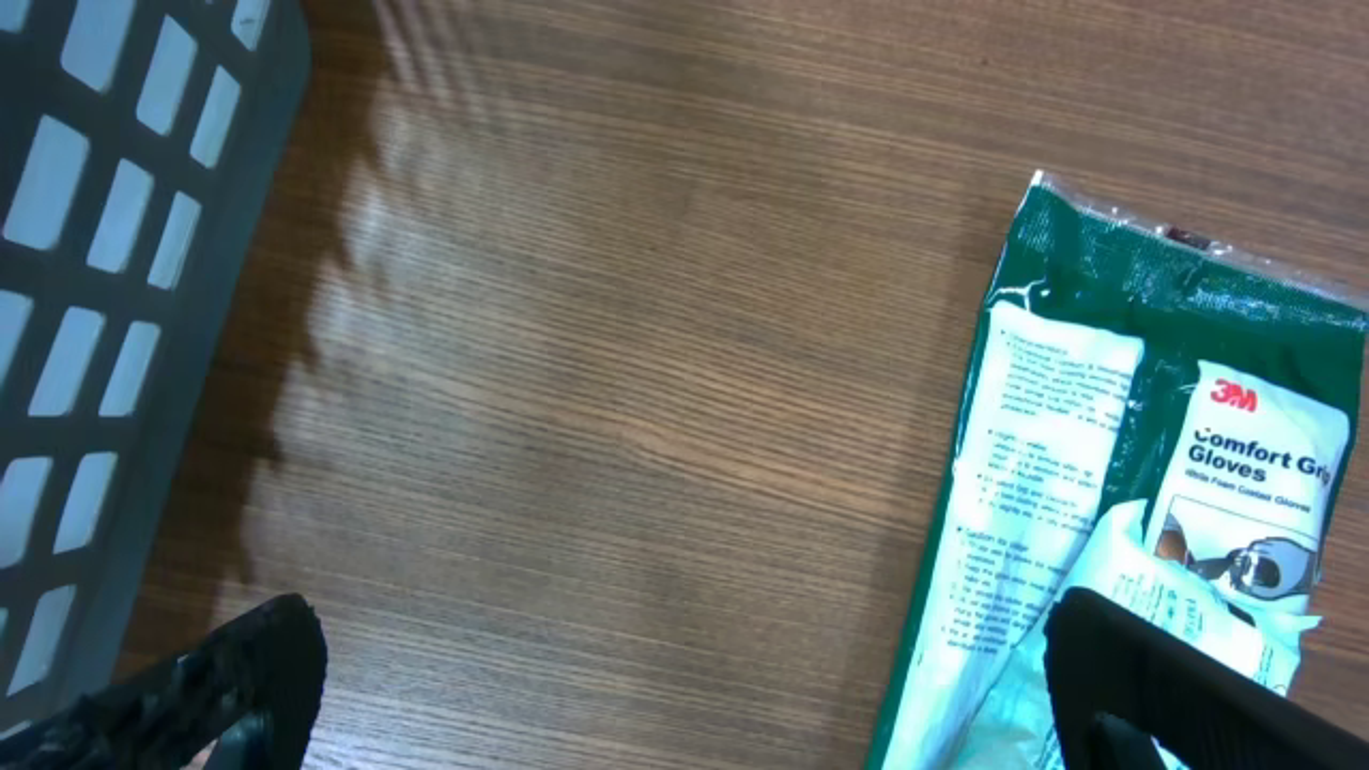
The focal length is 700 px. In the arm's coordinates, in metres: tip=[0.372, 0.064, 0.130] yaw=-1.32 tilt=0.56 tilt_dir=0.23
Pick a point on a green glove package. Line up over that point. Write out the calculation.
Green glove package: at (1162, 398)
Spot straight below the gripper: (677, 528)
Error right in the picture: about 0.162 m
Error up in the picture: about 0.045 m
Picture right, in the arm's axes = (cos(yaw), sin(yaw)) = (cos(-1.32), sin(-1.32)) = (0.248, -0.969)
Picture up, in the arm's axes = (-sin(yaw), cos(yaw)) = (0.969, 0.248)
Move = error right * picture right + error up * picture up = 0.162 * (0.248, -0.969) + 0.045 * (0.969, 0.248) = (0.084, -0.146) m
Goal = tip + move = (0.372, 0.064) + (0.084, -0.146) = (0.456, -0.082) m
Length of the move = sqrt(0.084^2 + (-0.146)^2) = 0.168 m
Lined up already (within 0.02 m)? 0.168 >= 0.02, so no
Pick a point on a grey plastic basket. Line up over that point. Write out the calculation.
Grey plastic basket: at (150, 84)
Spot straight below the gripper: (677, 528)
Error right in the picture: about -0.127 m
Error up in the picture: about 0.112 m
Picture right, in the arm's axes = (cos(yaw), sin(yaw)) = (cos(-1.32), sin(-1.32)) = (0.248, -0.969)
Picture up, in the arm's axes = (-sin(yaw), cos(yaw)) = (0.969, 0.248)
Move = error right * picture right + error up * picture up = -0.127 * (0.248, -0.969) + 0.112 * (0.969, 0.248) = (0.077, 0.151) m
Goal = tip + move = (0.372, 0.064) + (0.077, 0.151) = (0.449, 0.215) m
Length of the move = sqrt(0.077^2 + 0.151^2) = 0.169 m
Lined up already (within 0.02 m)? 0.169 >= 0.02, so no
